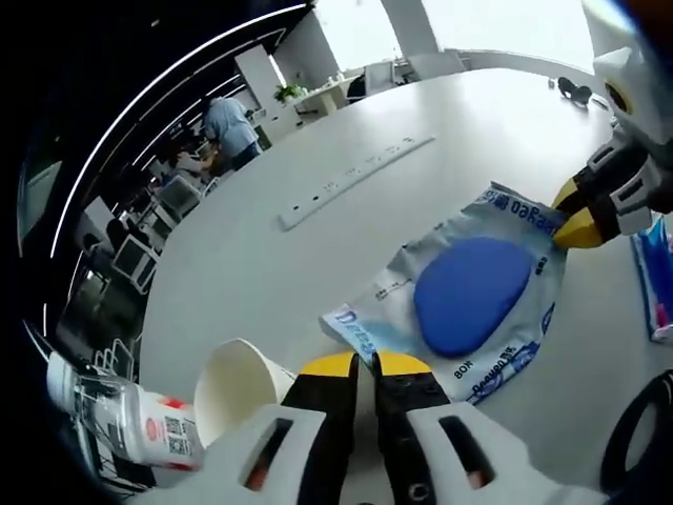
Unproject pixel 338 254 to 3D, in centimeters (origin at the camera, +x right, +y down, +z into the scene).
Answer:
(-2.1, -0.5, 23.3)

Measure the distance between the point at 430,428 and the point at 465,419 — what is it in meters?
0.012

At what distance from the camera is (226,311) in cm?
23.9

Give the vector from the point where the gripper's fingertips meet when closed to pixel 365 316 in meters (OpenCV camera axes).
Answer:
(0.008, -0.009, 0.033)

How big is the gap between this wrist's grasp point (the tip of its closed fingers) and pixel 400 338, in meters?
0.037

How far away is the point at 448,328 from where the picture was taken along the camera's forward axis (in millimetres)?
134

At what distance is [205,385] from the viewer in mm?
92

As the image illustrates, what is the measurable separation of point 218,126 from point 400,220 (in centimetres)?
242.8

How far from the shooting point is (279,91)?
2.499 metres

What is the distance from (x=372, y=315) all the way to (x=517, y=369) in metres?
0.112

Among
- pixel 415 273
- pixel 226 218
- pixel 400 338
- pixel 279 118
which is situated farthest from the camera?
pixel 279 118

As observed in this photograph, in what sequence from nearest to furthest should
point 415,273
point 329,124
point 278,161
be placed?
point 415,273, point 278,161, point 329,124

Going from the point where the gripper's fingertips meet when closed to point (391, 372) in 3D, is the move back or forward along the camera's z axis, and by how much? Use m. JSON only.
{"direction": "back", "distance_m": 0.043}

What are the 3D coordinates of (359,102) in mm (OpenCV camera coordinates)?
(4, -634, 744)

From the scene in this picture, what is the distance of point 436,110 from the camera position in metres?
0.431

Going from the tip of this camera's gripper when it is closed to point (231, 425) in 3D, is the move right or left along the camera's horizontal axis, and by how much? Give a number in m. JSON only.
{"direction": "left", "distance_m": 0.067}

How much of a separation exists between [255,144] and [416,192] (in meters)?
2.497

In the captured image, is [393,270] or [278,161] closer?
[393,270]

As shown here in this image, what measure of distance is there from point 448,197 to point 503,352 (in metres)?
0.175

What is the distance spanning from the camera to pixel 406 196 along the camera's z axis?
9.99 inches

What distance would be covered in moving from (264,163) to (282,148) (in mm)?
80

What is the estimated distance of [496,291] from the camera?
13.6 cm

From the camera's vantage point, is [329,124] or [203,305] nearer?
[203,305]

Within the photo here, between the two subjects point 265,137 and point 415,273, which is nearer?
point 415,273

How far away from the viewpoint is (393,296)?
0.164 metres

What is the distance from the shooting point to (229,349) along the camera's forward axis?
0.099m

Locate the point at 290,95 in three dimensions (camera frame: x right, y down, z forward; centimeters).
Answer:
(-98.5, -238.8, 249.9)
